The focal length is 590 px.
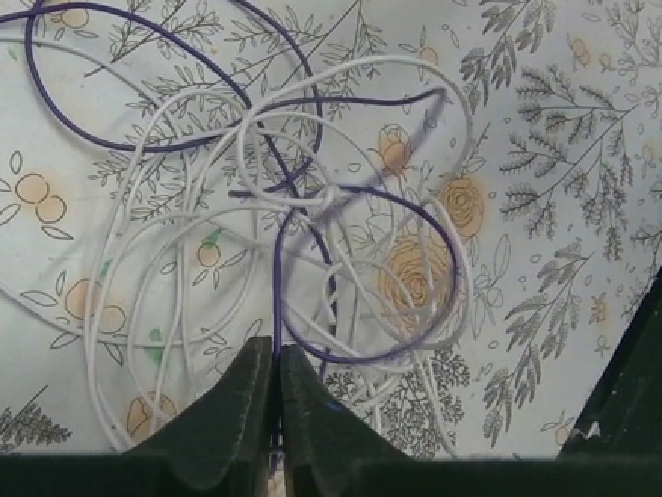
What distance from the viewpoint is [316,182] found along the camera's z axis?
0.23 m

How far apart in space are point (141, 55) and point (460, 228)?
0.14 meters

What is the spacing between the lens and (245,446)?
8.2 centimetres

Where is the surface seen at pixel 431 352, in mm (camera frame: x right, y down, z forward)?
(40, 42, 242)

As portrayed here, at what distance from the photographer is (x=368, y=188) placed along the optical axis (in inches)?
9.29

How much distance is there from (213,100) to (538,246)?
0.535 feet

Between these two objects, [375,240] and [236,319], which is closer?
[236,319]

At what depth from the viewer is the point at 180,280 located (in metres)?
0.19

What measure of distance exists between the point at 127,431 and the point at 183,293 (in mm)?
47

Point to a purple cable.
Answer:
(277, 286)

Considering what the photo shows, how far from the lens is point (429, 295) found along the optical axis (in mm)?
245

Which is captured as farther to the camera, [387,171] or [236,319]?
[387,171]

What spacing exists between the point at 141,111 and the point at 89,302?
6.5cm

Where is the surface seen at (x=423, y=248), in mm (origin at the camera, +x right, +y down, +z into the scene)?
(37, 0, 245)

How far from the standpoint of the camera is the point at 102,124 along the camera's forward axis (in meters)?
0.19

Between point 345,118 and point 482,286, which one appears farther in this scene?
point 482,286

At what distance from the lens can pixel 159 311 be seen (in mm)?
188

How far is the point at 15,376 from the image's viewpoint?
0.536ft
